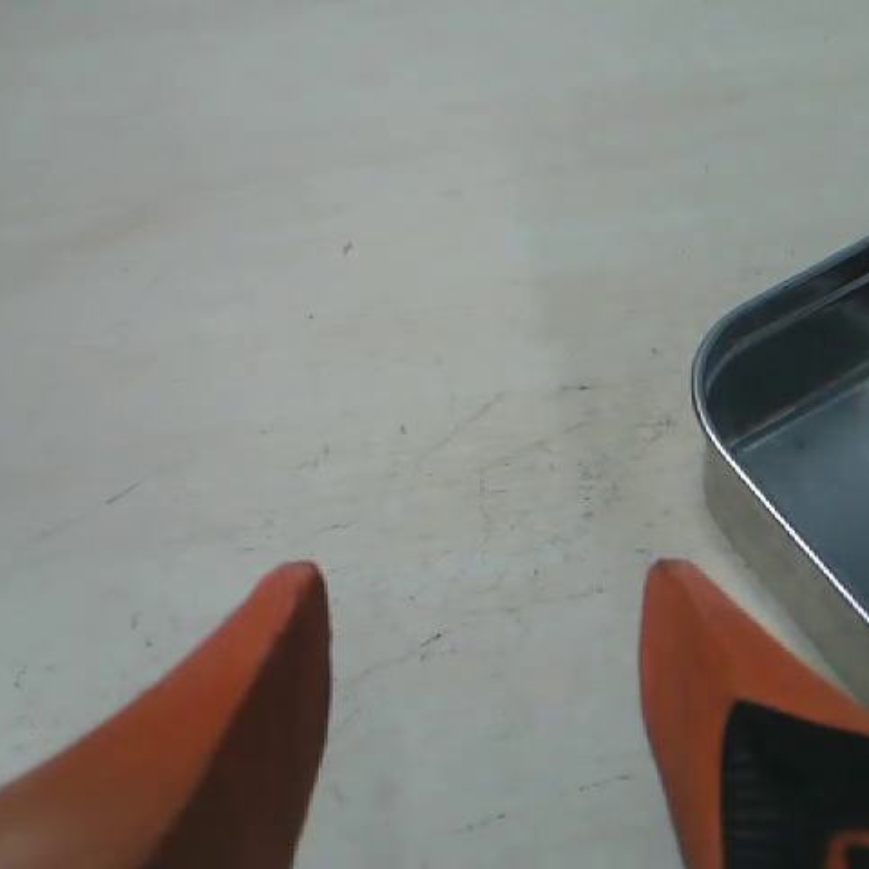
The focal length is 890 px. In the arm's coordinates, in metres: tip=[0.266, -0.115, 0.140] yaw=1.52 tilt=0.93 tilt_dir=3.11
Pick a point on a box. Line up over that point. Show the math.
Box: at (837, 471)
Where the gripper would land: (490, 812)
Offset right in the picture ≈ 0.119 m
Offset up in the picture ≈ 0.105 m
Picture right, in the arm's axes = (cos(yaw), sin(yaw)) = (cos(1.52), sin(1.52)) = (0.051, 0.999)
Picture up, in the arm's axes = (-sin(yaw), cos(yaw)) = (-0.999, 0.051)
Move = offset right * picture right + offset up * picture up = 0.119 * (0.051, 0.999) + 0.105 * (-0.999, 0.051) = (-0.099, 0.124) m
Target = tip + move = (0.266, -0.115) + (-0.099, 0.124) = (0.167, 0.009) m
Distance to move = sqrt((-0.099)^2 + 0.124^2) = 0.159 m
Lined up already (within 0.02 m)? 0.159 >= 0.02, so no
